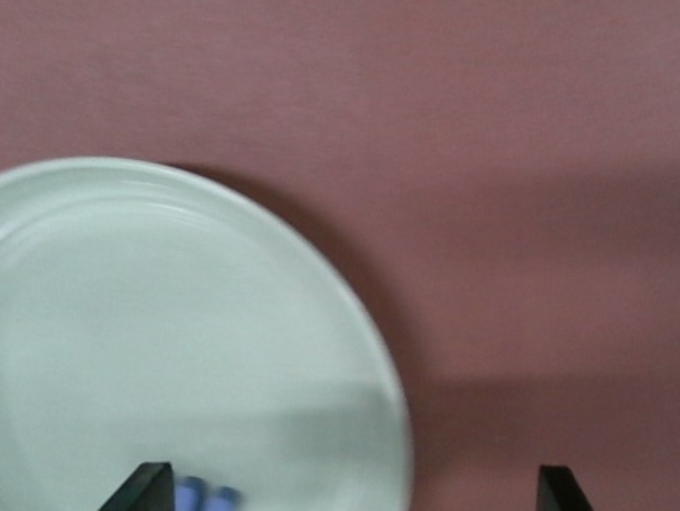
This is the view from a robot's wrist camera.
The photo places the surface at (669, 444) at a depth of 213 millimeters.
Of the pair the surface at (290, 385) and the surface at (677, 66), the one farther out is the surface at (290, 385).
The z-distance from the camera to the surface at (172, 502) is 156 millimeters.
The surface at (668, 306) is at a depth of 204 millimeters.
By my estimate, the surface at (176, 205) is 219 millimeters from the camera.
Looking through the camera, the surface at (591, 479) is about 220 millimeters away.
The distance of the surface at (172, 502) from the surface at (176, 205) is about 101 millimeters.
